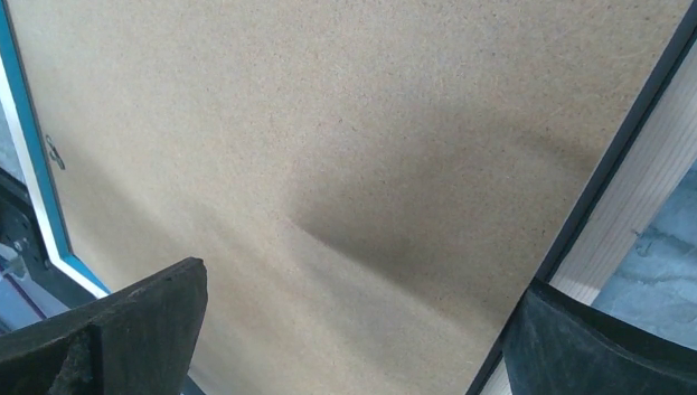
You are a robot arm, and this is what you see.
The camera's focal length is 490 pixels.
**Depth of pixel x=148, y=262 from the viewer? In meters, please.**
Roughly 0.321 meters.

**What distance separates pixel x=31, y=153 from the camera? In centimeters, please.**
Pixel x=31, y=153 sits about 33.9 centimeters away.

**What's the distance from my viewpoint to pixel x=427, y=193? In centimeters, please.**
It's about 15.6 centimeters away.

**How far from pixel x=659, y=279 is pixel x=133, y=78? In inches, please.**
The distance is about 9.2 inches.

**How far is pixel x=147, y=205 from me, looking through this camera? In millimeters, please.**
283 millimeters, roughly.

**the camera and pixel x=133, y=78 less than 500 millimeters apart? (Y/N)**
Y

